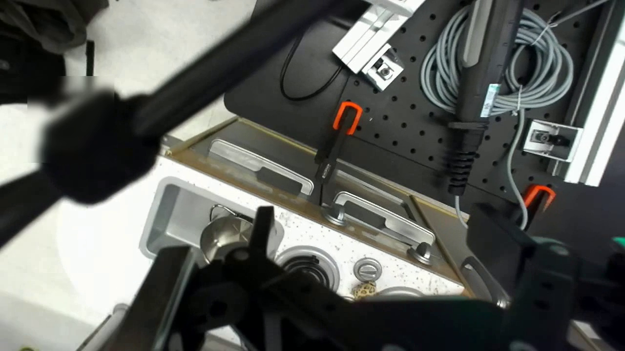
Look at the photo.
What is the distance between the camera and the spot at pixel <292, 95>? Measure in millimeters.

~525 millimeters

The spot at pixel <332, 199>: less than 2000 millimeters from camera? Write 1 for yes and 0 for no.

1

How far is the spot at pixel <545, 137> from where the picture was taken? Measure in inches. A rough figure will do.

~19 inches

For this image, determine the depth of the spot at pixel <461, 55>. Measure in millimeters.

~442 millimeters

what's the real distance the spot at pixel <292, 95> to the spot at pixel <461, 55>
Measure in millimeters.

~231 millimeters

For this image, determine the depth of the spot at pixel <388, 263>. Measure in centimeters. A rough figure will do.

~68 centimeters

